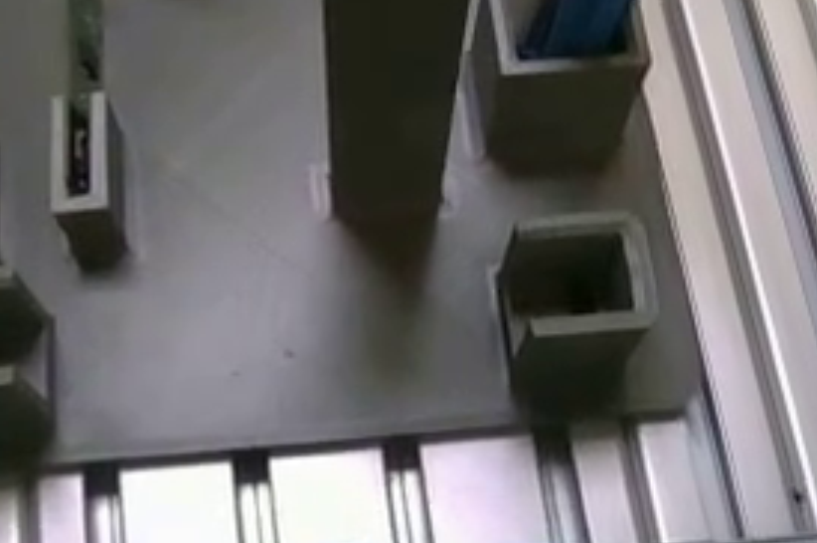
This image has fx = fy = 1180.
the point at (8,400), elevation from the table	1.2 inches
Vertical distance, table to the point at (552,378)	0.7 inches
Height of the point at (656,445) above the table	0.0 inches
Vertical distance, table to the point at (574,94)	1.3 inches
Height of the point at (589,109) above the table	1.0 inches
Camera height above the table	11.8 inches
